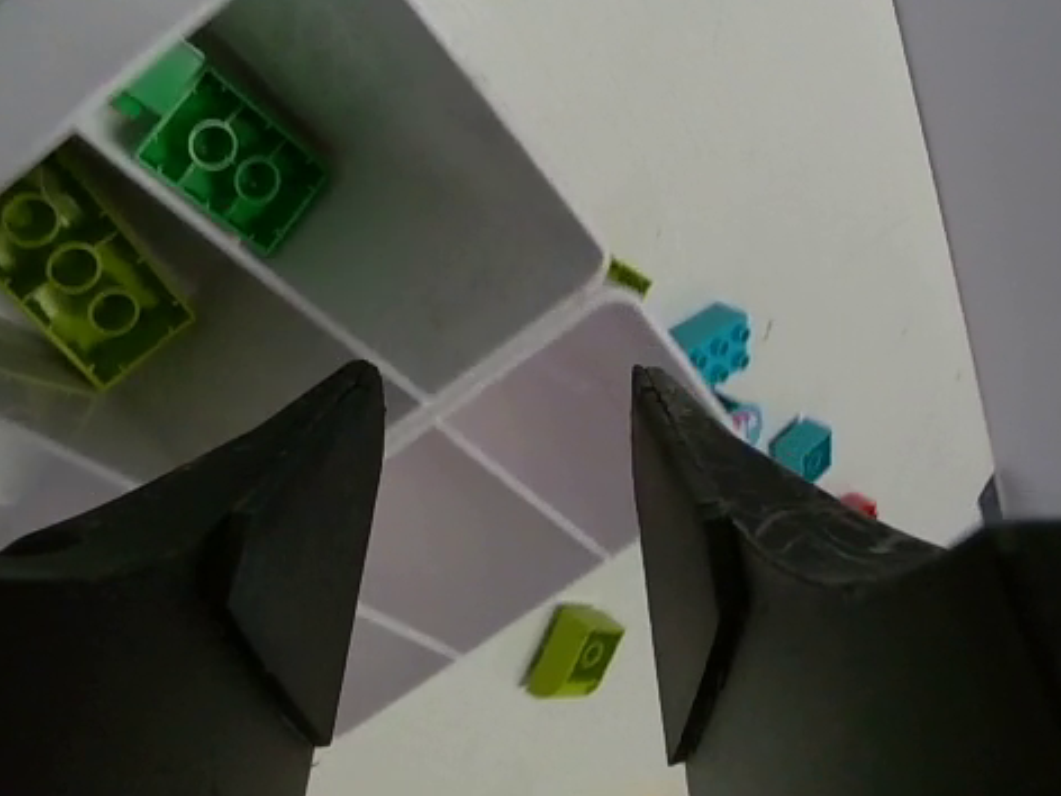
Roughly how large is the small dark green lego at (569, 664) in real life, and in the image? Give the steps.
Physical size ≈ 4.6 cm
Opposite edges: (556, 695), (595, 609)
Size in pixels = √((595 − 556)² + (695 − 609)²) = 94 px
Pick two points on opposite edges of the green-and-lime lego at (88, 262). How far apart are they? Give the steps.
Physical size ≈ 3.1 cm
Opposite edges: (27, 313), (126, 232)
Size in pixels = √((126 − 27)² + (313 − 232)²) = 128 px
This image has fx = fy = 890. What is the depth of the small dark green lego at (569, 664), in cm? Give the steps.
Depth = focal length × physical size ÷ size in pixels = 890 × 4.6 ÷ 94 = 43.6 cm
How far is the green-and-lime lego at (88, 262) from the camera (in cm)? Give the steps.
Depth = focal length × physical size ÷ size in pixels = 890 × 3.1 ÷ 128 = 21.6 cm
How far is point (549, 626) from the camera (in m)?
0.448
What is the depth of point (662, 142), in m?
0.392
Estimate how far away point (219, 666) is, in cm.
7.5
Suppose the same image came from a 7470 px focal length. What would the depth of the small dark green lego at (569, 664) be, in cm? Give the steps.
Depth = focal length × physical size ÷ size in pixels = 7470 × 4.6 ÷ 94 = 365.6 cm
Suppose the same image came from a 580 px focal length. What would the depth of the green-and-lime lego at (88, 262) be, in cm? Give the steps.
Depth = focal length × physical size ÷ size in pixels = 580 × 3.1 ÷ 128 = 14.0 cm
